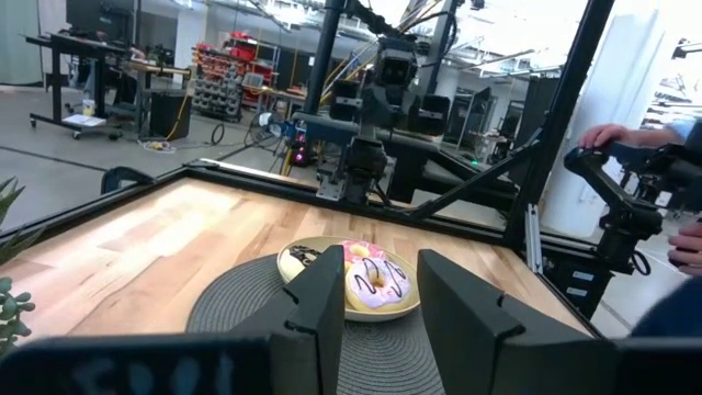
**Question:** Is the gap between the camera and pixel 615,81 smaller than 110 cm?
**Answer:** No

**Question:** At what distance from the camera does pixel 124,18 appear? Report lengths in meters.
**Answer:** 3.35

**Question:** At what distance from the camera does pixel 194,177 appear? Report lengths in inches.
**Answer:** 23

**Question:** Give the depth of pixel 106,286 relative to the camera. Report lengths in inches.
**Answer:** 12

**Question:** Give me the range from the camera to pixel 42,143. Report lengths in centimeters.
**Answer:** 256

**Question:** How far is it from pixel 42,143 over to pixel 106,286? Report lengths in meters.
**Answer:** 3.08

